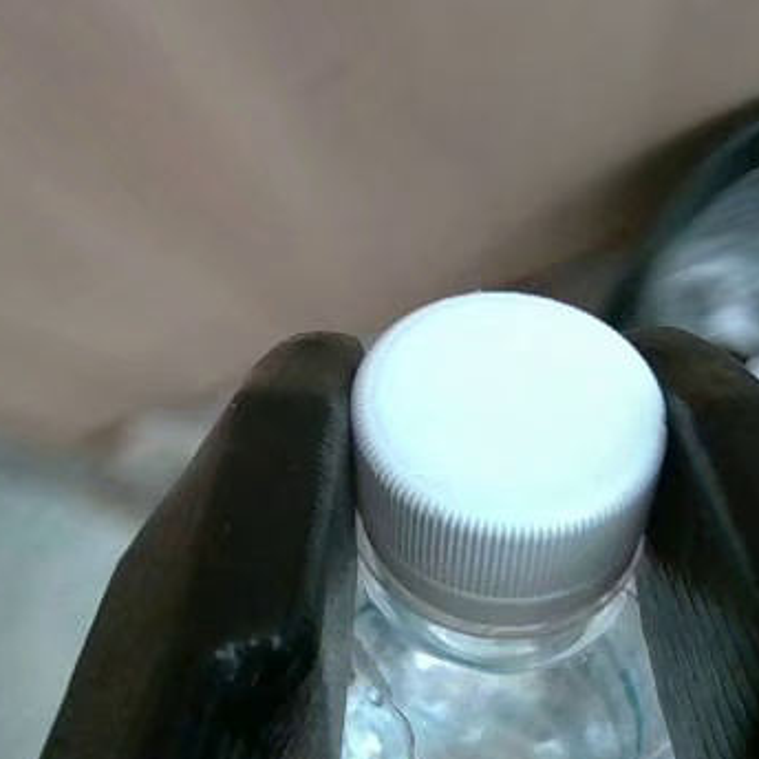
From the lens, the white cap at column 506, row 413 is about 8 centimeters away.
